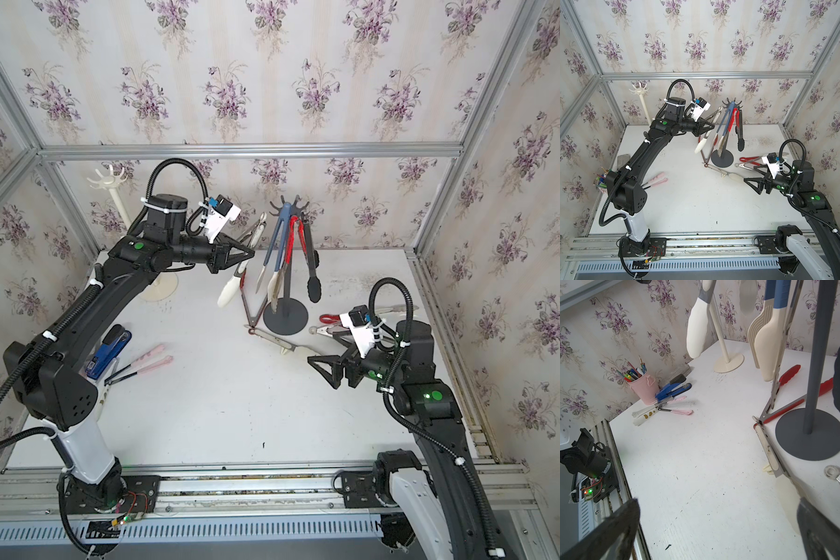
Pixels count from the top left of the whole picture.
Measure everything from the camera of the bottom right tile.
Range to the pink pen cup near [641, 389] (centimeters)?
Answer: 65.6 cm.
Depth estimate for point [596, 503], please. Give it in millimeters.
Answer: 465 mm.
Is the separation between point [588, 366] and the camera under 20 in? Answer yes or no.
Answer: No.
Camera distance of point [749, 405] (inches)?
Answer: 18.7 in.
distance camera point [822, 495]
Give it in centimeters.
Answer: 26.3 cm.
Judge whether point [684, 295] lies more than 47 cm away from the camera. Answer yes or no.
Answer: Yes.
